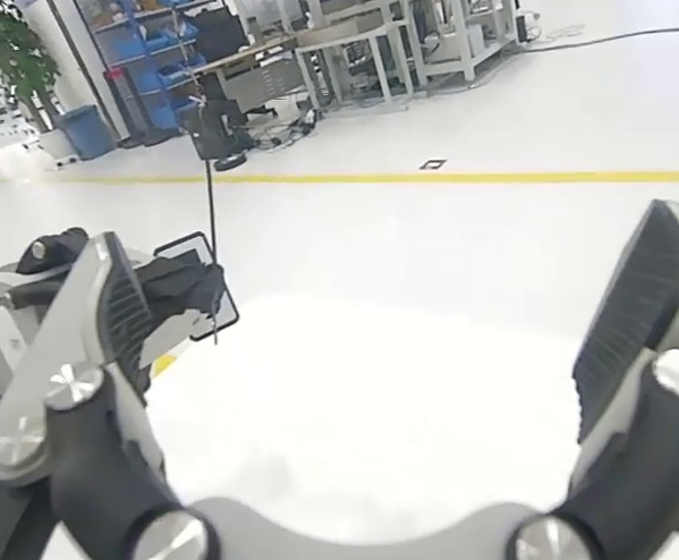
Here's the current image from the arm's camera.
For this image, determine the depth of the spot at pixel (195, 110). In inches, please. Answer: 153.6 inches.
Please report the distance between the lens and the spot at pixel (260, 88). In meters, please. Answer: 4.157 meters.
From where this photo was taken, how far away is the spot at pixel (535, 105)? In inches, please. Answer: 115.6 inches.
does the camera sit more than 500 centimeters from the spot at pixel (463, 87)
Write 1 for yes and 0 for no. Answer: 0
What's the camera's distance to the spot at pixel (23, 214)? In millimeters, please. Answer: 4052 millimeters.
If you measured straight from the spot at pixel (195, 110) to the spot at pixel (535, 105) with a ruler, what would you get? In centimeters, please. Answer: 256.2 centimeters.
